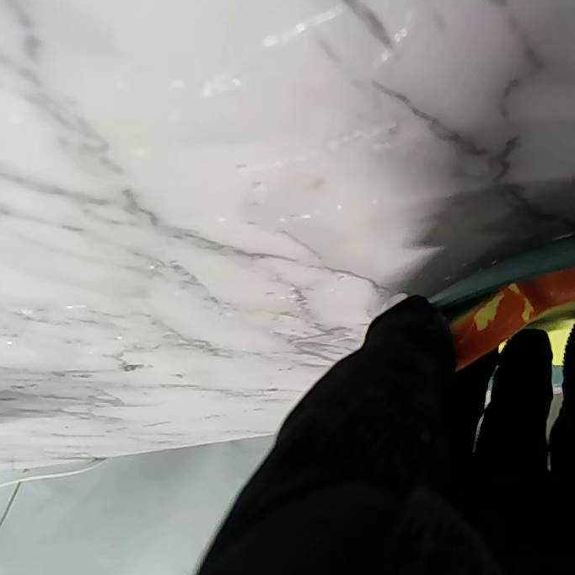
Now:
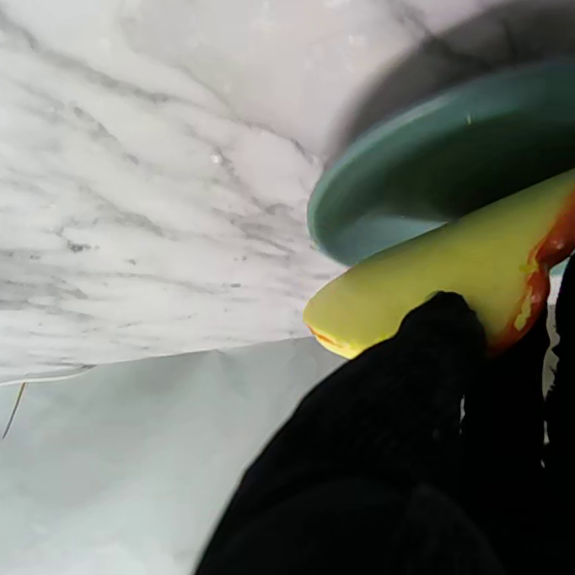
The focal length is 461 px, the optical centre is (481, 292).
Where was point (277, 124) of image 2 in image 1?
[361, 270]
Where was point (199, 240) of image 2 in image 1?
[251, 357]
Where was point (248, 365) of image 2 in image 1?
[255, 448]
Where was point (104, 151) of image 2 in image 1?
[189, 295]
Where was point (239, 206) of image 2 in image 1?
[300, 330]
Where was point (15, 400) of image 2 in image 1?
[13, 489]
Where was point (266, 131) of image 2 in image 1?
[348, 275]
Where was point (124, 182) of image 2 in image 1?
[197, 317]
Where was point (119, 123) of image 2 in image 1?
[212, 275]
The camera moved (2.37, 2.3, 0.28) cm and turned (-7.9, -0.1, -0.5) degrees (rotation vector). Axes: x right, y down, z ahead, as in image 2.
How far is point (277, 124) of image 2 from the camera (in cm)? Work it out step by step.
Match in image 1: (361, 270)
Lens distortion: small
With the camera's turn undone = (361, 270) rotated by (7.9, 0.1, 0.5) degrees = (360, 204)
Parallax in x = 360 - 277 = 83 px
Pixels from centre = 360 - 481 = -121 px
Depth = (focal length · move right - pixels from centre · move ahead) / parallax = (461 · 2.37 - (-121) · 0.28) / 83 = (1092.57 - (-33.88)) / 83 = 1126.45 / 83 = 13.6 cm
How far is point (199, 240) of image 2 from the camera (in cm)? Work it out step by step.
Match in image 1: (251, 357)
Lens distortion: small
With the camera's turn undone = (251, 357) rotated by (7.9, 0.1, 0.5) degrees = (254, 291)
Parallax in x = 254 - 199 = 55 px
Pixels from centre = 254 - 481 = -227 px
Depth = (focal length · move right - pixels from centre · move ahead) / parallax = (461 · 2.37 - (-227) · 0.28) / 55 = (1092.57 - (-63.56)) / 55 = 1156.13 / 55 = 21.0 cm
